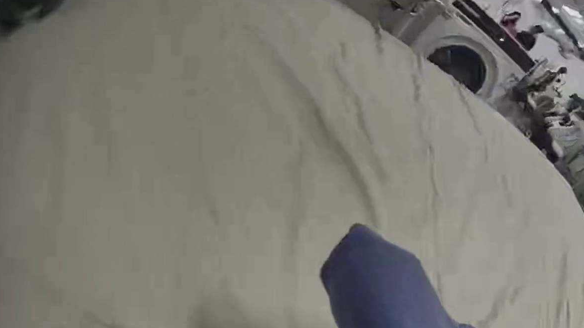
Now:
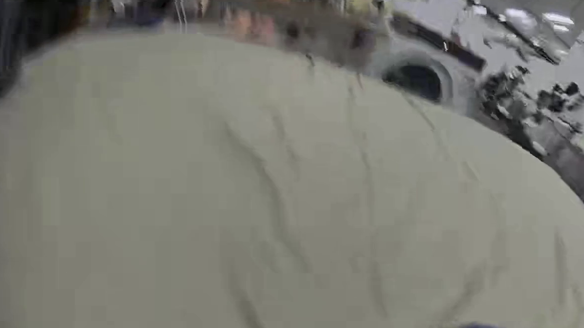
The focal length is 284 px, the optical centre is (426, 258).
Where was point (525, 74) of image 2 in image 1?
[563, 73]
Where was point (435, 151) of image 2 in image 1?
[482, 161]
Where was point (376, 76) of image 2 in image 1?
[425, 51]
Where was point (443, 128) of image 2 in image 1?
[489, 136]
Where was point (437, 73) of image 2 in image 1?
[485, 62]
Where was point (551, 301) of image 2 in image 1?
[548, 319]
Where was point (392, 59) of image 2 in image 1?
[446, 39]
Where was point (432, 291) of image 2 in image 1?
[473, 302]
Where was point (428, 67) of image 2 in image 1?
[477, 54]
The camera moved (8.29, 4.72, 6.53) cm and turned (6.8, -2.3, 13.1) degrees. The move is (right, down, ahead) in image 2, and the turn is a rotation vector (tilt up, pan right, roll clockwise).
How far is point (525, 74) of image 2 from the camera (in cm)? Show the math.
Match in image 1: (563, 73)
Lens distortion: too large to triangulate
Estimated depth: about 583.7 cm
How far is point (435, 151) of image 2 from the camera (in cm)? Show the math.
Match in image 1: (482, 161)
Lens distortion: small
Corrected for the turn = (482, 161) rotated by (-6.8, 2.3, -13.1) degrees = (473, 186)
Shift in x = 473 - 435 = 38 px
Pixels from centre = 473 - 426 = 47 px
Depth = (focal length * move right - pixels from centre * move ahead) / shift = (284 * 8.29 - 47 * 6.53) / 38 = (2354.36 - 306.91) / 38 = 2047.45 / 38 = 53.9 cm
